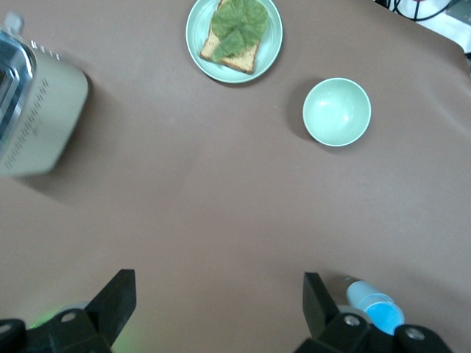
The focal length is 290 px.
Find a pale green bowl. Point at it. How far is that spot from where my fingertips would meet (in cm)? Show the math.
Where the fingertips would meet: pixel (219, 287), depth ≈ 16.4 cm
Pale green bowl: pixel (337, 106), depth ≈ 60.1 cm
Ahead = object depth - fingertip depth = 60.1 - 16.4 = 43.7 cm
Right of the fingertips ≈ 22.1 cm
Down from the fingertips ≈ -21.8 cm
Distance = √(ahead² + right² + down²) = √(43.7² + 22.1² + (-21.8)²) = 53.6 cm
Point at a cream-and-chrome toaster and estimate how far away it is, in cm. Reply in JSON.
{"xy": [43, 88], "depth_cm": 48.0}
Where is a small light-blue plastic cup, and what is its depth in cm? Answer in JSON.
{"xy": [363, 297], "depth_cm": 57.7}
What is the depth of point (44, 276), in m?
0.666
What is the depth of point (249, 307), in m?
0.665
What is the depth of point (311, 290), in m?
0.133
